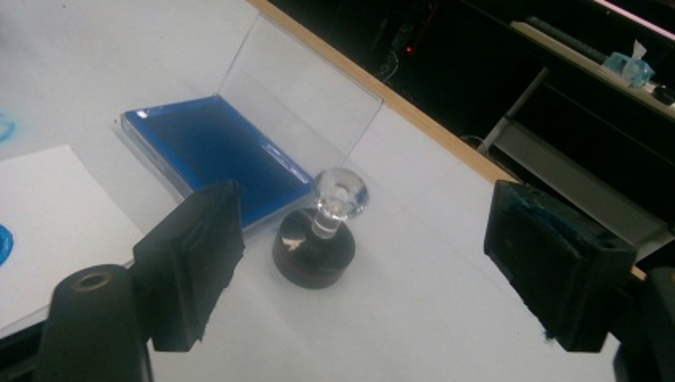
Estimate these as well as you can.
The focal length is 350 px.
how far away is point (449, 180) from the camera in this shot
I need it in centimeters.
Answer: around 38.5 cm
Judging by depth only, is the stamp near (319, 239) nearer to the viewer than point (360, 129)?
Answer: yes
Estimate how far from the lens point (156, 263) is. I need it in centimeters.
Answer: around 6.3 cm
